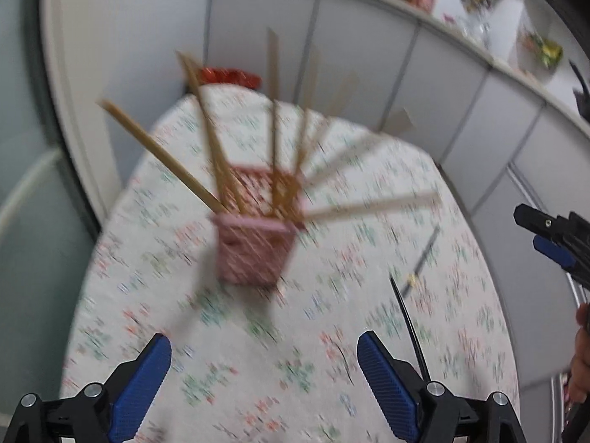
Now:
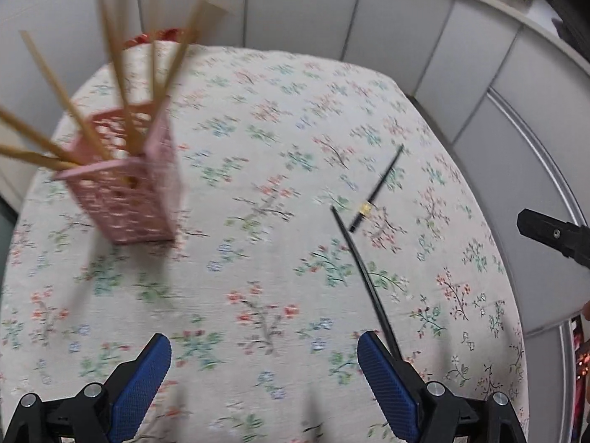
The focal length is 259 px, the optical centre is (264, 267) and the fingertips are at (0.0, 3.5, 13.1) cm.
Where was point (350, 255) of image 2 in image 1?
[401, 314]
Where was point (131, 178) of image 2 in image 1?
[276, 238]
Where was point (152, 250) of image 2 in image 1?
[258, 293]
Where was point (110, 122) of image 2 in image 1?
[254, 180]
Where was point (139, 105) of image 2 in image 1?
[287, 174]
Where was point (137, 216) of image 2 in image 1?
[260, 266]
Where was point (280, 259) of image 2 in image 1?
[355, 312]
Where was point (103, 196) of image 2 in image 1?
[242, 244]
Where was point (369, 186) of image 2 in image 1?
[414, 261]
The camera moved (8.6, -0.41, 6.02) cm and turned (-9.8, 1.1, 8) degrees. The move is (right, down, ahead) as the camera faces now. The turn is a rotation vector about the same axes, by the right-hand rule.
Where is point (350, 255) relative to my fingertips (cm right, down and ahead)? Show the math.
Match in image 1: (401, 314)
Lens distortion: too large to triangulate
Depth by eye ≈ 22.4 cm
Right of the camera ≈ 7.7 cm
Down from the camera ≈ -1.1 cm
Offset = (right, down, depth) - fingertips = (7.7, -1.1, 22.4) - (0.0, 3.5, 13.1) = (7.7, -4.6, 9.3) cm
Would closing now pinch that exact spot? no
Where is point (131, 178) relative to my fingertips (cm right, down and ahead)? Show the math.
Match in image 1: (276, 238)
Lens distortion: too large to triangulate
Depth by eye ≈ 13.9 cm
Right of the camera ≈ -8.3 cm
Down from the camera ≈ -5.5 cm
Offset = (right, down, depth) - fingertips = (-8.3, -5.5, 13.9) - (0.0, 3.5, 13.1) = (-8.3, -9.0, 0.8) cm
Would closing now pinch that exact spot? no
